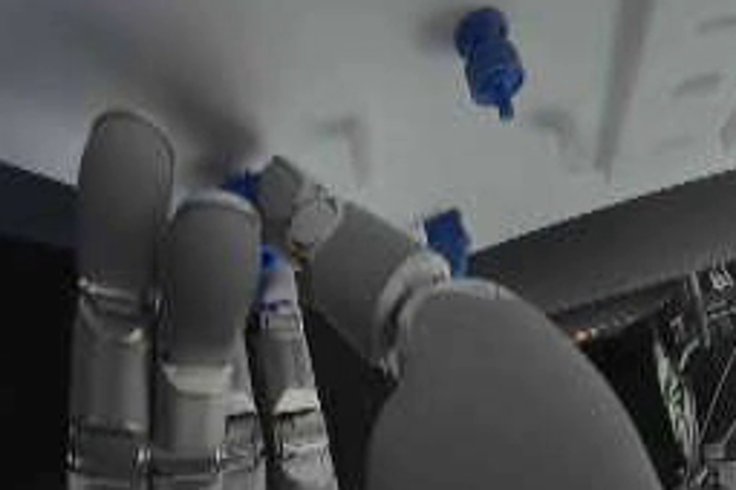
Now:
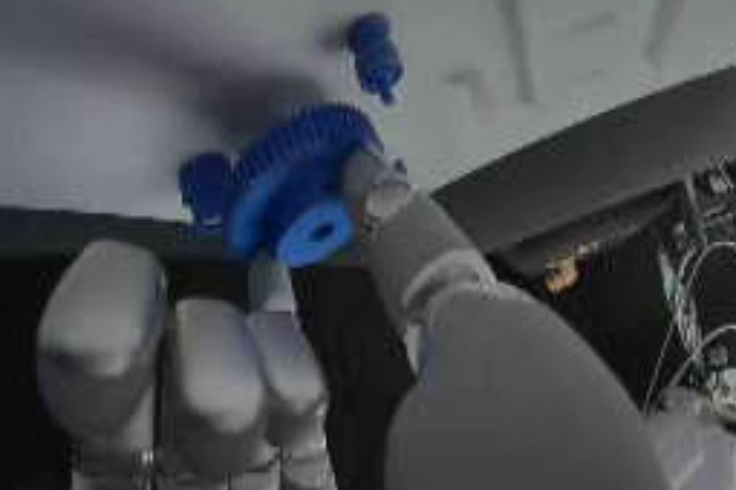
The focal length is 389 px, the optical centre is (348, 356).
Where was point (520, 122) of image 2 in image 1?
[588, 188]
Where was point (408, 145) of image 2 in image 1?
[476, 194]
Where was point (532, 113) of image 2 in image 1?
[600, 180]
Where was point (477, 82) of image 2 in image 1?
[566, 131]
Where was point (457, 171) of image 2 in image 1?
[507, 233]
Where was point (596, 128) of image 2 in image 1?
[643, 207]
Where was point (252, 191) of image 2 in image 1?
moved
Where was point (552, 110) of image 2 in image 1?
[618, 180]
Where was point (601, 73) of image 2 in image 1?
[679, 145]
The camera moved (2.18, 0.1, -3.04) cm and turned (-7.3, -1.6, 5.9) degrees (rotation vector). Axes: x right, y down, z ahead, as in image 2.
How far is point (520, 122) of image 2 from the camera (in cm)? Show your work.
In image 1: (588, 188)
Lens distortion: too large to triangulate
Depth ≈ 18.5 cm
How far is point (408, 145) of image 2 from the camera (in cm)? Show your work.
In image 1: (476, 194)
Lens distortion: too large to triangulate
Depth ≈ 18.3 cm
